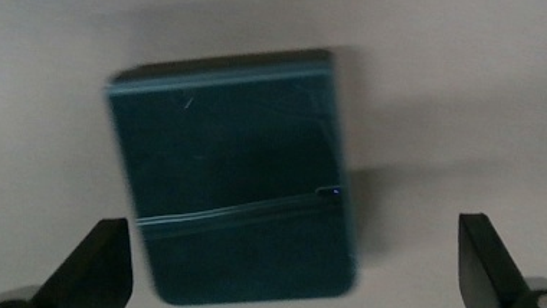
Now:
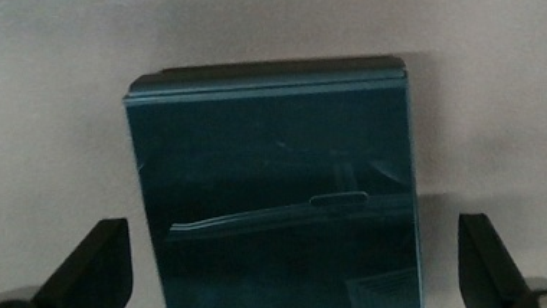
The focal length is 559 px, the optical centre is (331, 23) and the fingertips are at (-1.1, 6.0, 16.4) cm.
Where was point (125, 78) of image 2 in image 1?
[106, 74]
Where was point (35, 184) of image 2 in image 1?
[32, 165]
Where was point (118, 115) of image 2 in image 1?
[100, 105]
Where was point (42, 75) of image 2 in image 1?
[35, 73]
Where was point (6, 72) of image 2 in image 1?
[6, 71]
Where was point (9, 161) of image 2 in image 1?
[10, 146]
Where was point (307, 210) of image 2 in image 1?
[260, 179]
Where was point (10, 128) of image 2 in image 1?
[10, 118]
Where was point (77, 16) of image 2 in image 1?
[65, 23]
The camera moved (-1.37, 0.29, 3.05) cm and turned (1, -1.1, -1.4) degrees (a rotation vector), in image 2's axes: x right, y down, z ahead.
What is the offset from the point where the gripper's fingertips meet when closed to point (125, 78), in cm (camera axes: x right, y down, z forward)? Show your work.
In image 1: (106, 74)
Lens distortion: small
With the camera's turn undone = (106, 74) rotated by (-1, 1.1, 1.4) degrees = (117, 78)
Parallax in x = 117 - 125 = -8 px, too small to triangulate
Depth by eye ≈ 15.0 cm
Right of the camera = (x - centre x) · depth / focal length = (125 - 331) · 15.0 / 559 = -5.5 cm
Down from the camera = (y - centre y) · depth / focal length = (78 - 23) · 15.0 / 559 = 1.5 cm
From the fingertips = (right, down, depth) - fingertips = (-5.5, 1.5, 15.0) - (-1.1, 6.0, 16.4) = (-4.4, -4.5, -1.4) cm
Would closing now pinch that exact spot? no
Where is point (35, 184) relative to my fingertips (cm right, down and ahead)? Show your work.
In image 1: (32, 165)
Lens distortion: small
With the camera's turn undone = (32, 165) rotated by (-1, 1.1, 1.4) degrees = (41, 167)
Parallax in y = 167 - 184 = -17 px
Pixels from centre = 167 - 23 = 144 px
Depth = (focal length · move down - pixels from centre · move ahead) / parallax = (559 · 0.29 - 144 · 3.05) / (-17) = (162.11 - 439.2) / (-17) = -277.09 / (-17) = 16.3 cm
Right of the camera = (x - centre x) · depth / focal length = (35 - 331) · 16.3 / 559 = -8.6 cm
Down from the camera = (y - centre y) · depth / focal length = (184 - 23) · 16.3 / 559 = 4.7 cm
From the fingertips = (right, down, depth) - fingertips = (-8.6, 4.7, 16.3) - (-1.1, 6.0, 16.4) = (-7.5, -1.3, -0.1) cm
Would closing now pinch that exact spot? no
